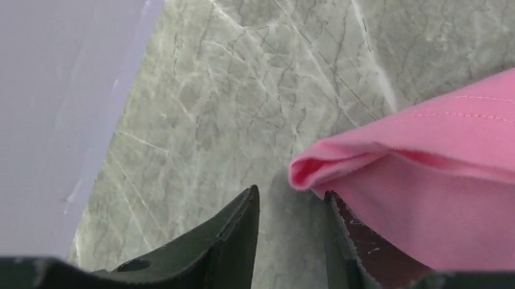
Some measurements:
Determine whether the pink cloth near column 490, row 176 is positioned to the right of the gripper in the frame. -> Yep.
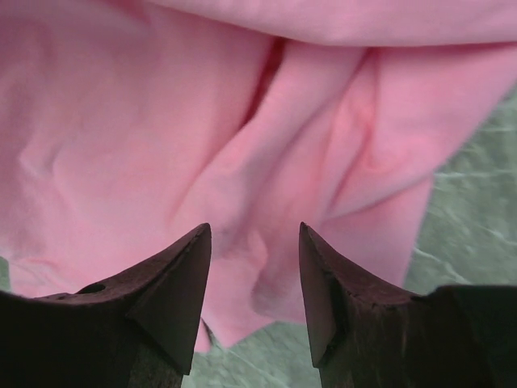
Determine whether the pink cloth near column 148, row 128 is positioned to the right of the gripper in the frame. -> Nope.
